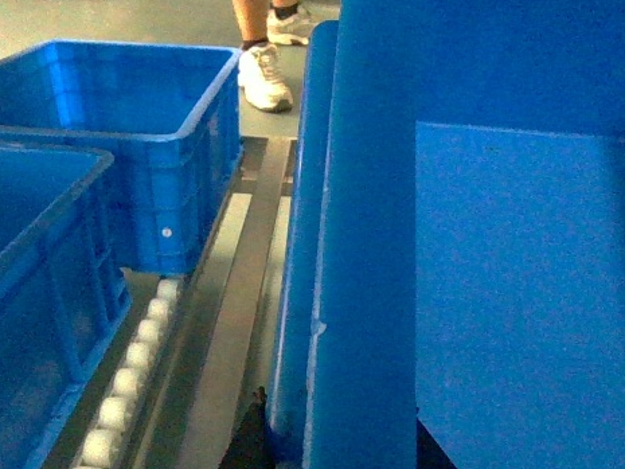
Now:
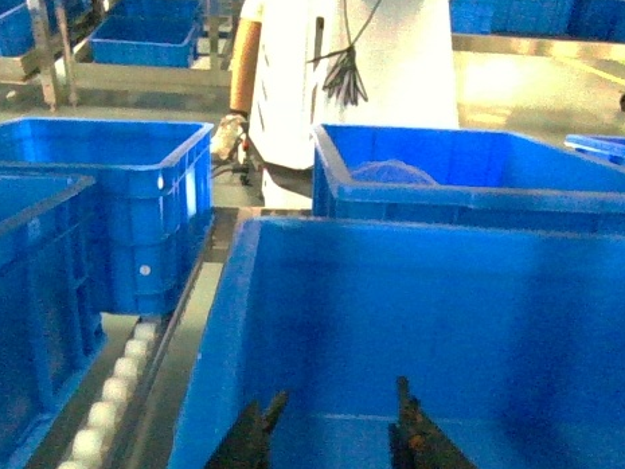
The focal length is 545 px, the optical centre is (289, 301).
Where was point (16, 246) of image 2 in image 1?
[39, 250]
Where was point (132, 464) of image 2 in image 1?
[151, 429]
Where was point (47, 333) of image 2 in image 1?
[73, 317]
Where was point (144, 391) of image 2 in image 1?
[164, 358]
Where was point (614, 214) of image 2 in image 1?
hidden
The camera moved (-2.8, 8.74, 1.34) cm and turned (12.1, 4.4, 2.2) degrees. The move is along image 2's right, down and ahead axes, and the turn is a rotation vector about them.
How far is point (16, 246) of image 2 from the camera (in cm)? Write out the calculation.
In image 1: (39, 250)
Lens distortion: small
With the camera's turn undone = (39, 250) rotated by (-12.1, -4.4, -2.2) degrees = (-15, 377)
Parallax in y = 377 - 246 = 131 px
Pixels from centre = 377 - 301 = 76 px
Depth = (focal length * move down - pixels from centre * move ahead) / parallax = (545 * 8.74 - 76 * 1.34) / 131 = (4763.3 - 101.84) / 131 = 4661.46 / 131 = 35.6 cm
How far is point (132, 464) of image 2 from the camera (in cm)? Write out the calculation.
In image 1: (151, 429)
Lens distortion: small
With the camera's turn undone = (151, 429) rotated by (-12.1, -4.4, -2.2) degrees = (100, 571)
Parallax in y = 571 - 464 = 107 px
Pixels from centre = 571 - 301 = 270 px
Depth = (focal length * move down - pixels from centre * move ahead) / parallax = (545 * 8.74 - 270 * 1.34) / 107 = (4763.3 - 361.8) / 107 = 4401.5 / 107 = 41.1 cm
